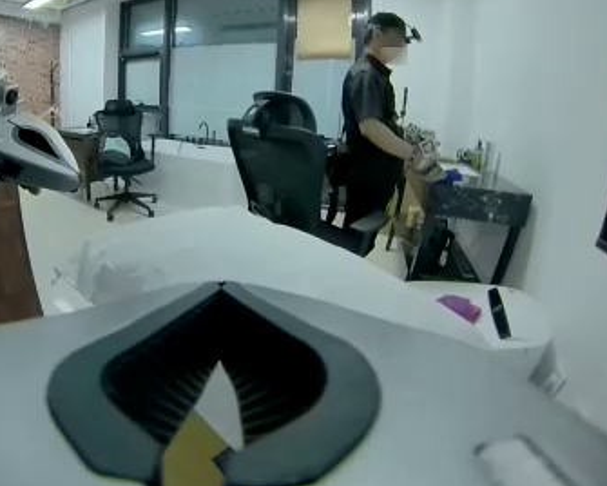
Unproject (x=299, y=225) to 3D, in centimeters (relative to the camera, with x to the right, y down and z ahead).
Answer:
(-1.2, -6.2, 104.2)

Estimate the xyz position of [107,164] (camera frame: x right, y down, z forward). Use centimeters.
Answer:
(-175.2, -62.6, 199.7)

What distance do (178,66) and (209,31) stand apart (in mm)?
626

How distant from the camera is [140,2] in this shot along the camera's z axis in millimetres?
2351

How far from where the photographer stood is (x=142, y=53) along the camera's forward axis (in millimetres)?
2666

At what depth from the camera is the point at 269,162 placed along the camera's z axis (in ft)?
3.21

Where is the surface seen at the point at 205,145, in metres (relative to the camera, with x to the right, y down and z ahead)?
(-1.104, -1.086, 2.877)

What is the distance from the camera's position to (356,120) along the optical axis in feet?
4.03

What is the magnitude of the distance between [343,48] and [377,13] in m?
1.50

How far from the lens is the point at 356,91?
1142mm

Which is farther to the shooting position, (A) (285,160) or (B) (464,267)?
(B) (464,267)

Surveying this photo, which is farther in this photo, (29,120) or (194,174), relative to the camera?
(194,174)

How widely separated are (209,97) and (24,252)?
2854 millimetres

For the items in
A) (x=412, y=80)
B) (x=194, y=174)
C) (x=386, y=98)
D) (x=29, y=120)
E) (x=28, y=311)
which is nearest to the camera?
(x=29, y=120)

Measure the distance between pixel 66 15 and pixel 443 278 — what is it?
5709 millimetres

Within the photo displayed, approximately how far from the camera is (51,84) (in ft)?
8.71

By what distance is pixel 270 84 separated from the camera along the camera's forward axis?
2.64m

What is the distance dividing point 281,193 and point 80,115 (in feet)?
13.37

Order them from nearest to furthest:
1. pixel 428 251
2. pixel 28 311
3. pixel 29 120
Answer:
pixel 29 120, pixel 28 311, pixel 428 251

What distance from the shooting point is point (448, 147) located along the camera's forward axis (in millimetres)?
2054

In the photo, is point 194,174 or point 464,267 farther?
point 194,174

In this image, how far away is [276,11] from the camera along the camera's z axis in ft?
7.47

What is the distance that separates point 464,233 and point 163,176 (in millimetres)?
2675
